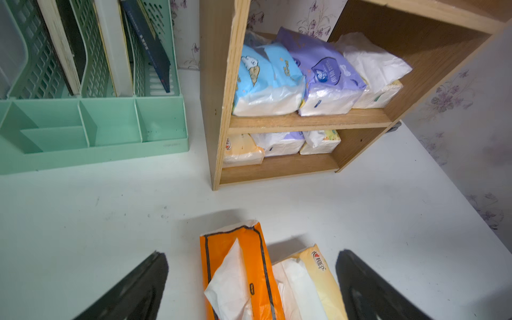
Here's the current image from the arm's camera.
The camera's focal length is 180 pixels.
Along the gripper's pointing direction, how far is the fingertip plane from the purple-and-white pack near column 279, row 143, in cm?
28.2 cm
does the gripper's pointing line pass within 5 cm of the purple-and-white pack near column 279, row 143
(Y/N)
N
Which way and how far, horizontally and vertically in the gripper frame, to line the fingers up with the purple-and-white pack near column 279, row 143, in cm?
5.5 cm right, then 5.4 cm down
